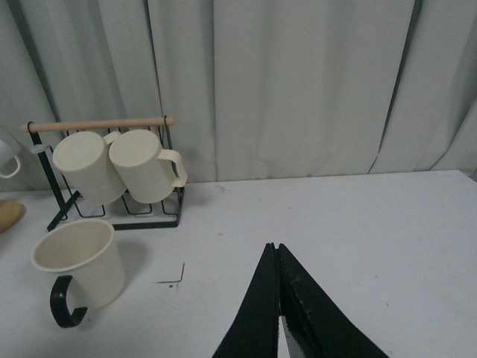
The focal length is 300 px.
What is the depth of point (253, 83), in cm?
50.8
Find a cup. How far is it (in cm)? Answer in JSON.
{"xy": [68, 270], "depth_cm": 32.5}
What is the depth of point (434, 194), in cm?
59.3
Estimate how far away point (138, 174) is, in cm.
43.0
